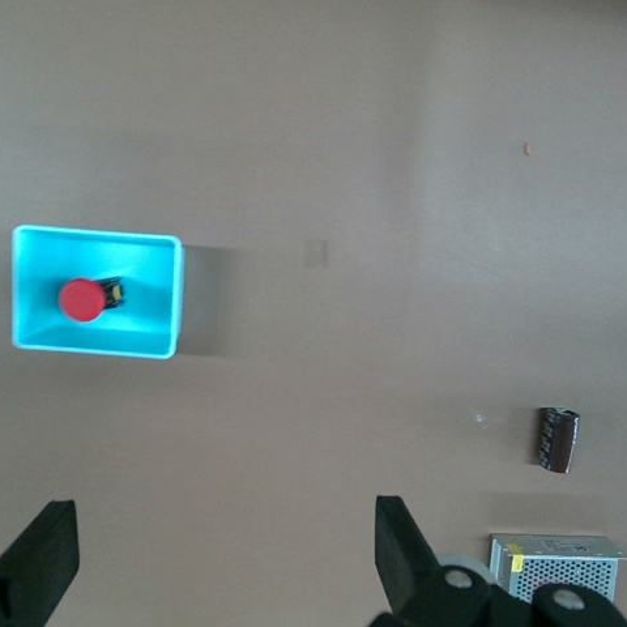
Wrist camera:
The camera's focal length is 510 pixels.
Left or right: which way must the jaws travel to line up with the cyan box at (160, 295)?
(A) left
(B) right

A

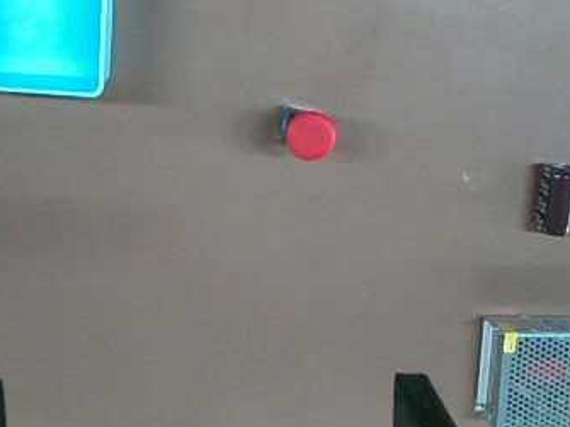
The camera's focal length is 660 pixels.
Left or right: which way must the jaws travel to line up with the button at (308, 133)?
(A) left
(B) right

B

